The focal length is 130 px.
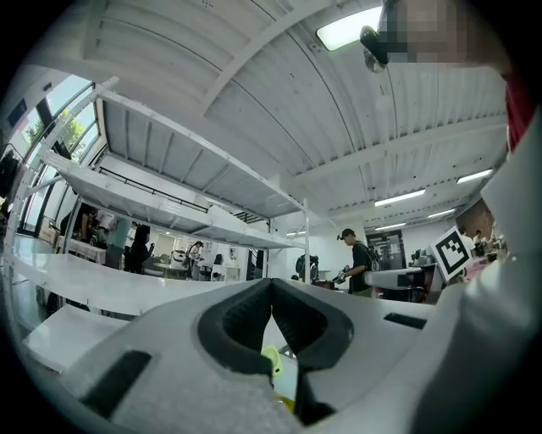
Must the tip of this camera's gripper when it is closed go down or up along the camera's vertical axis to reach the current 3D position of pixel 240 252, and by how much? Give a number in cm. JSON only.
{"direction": "down", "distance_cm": 109.8}

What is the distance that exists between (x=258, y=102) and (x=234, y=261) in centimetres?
400.1

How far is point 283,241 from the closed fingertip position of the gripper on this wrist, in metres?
0.91

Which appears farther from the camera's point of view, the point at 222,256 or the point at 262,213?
the point at 222,256

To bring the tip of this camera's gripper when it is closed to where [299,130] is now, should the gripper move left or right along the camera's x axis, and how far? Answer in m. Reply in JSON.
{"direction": "right", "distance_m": 0.392}

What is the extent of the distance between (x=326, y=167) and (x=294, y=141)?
2.480 ft

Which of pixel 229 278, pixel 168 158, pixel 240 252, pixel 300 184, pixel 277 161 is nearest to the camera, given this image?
pixel 168 158

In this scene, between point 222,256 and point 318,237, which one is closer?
point 222,256

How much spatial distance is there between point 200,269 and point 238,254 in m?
1.88

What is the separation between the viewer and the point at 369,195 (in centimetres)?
285.1

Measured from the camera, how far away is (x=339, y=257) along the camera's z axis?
428.4 centimetres

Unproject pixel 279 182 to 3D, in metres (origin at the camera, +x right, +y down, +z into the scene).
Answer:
(0.140, -0.542, 2.052)

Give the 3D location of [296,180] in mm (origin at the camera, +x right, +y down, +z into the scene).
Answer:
(532, -701, 2498)

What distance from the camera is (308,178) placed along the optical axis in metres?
2.32

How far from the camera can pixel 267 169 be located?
2066mm

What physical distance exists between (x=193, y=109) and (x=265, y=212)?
5.060ft

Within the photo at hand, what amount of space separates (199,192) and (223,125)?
996 millimetres

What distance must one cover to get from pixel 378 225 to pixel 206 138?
19.684 ft

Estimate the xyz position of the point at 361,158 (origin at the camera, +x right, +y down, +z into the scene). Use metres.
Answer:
(1.432, -0.909, 1.664)

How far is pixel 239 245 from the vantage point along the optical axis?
137.6cm

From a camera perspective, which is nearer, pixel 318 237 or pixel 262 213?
pixel 262 213

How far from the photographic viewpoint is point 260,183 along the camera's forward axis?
0.98 m

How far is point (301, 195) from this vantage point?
2.81 m

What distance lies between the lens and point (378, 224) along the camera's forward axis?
420.0cm

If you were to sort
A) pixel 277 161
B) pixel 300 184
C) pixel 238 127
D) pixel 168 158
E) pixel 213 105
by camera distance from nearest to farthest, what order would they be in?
pixel 168 158
pixel 213 105
pixel 238 127
pixel 277 161
pixel 300 184

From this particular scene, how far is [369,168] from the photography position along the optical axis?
2.01m

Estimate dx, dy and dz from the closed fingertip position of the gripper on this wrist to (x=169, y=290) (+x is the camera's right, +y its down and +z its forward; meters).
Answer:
(-0.587, 0.378, 0.447)
